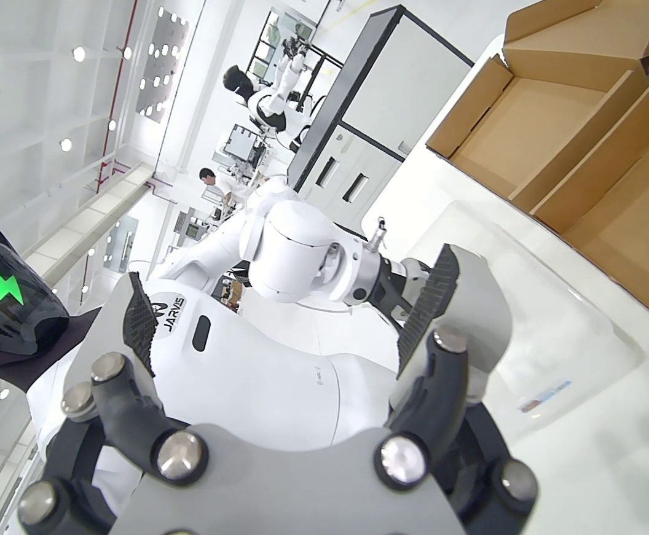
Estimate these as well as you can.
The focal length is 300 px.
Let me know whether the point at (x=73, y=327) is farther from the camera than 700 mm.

no

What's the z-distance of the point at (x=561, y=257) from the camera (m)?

roughly 0.418 m

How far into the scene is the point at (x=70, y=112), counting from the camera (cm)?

roughly 346.9 cm

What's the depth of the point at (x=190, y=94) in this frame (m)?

roughly 4.551 m

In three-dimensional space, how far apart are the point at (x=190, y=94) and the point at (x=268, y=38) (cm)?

roughly 155.0 cm

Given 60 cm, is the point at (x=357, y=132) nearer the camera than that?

no

